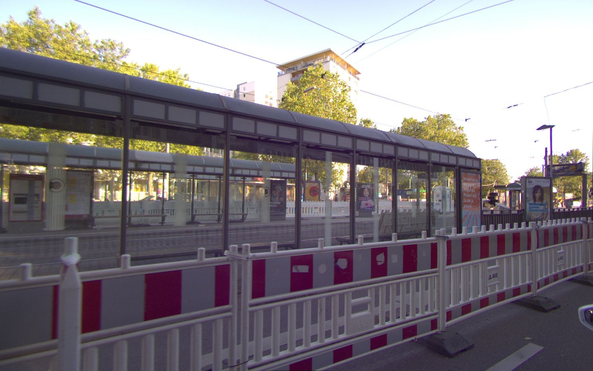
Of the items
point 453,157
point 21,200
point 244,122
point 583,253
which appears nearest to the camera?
point 244,122

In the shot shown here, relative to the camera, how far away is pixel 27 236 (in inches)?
369

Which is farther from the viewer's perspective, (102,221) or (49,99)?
(102,221)

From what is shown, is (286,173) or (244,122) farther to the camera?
(286,173)

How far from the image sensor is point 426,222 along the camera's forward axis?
7840 mm

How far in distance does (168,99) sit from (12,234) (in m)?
9.26

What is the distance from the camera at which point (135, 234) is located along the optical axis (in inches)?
425

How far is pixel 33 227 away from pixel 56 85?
32.8ft

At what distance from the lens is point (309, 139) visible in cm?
567

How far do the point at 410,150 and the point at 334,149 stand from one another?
84.3 inches

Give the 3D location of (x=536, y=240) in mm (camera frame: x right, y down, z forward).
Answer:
(3506, 748, 4479)

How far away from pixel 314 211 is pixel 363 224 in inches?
169

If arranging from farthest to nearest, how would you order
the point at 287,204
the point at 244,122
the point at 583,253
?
the point at 287,204
the point at 583,253
the point at 244,122

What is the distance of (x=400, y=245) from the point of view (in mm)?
8329

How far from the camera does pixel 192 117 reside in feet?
14.4

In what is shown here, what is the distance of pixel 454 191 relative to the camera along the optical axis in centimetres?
872

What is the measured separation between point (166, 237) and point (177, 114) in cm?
706

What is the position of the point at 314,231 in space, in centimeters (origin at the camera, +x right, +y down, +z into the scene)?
(62, 169, 1226)

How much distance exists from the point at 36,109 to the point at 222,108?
9.36 ft

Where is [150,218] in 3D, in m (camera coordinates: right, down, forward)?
(-6.65, 1.34, 13.62)

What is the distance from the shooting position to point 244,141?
256 inches

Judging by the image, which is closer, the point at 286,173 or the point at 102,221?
the point at 102,221

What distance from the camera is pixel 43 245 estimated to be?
8409 millimetres
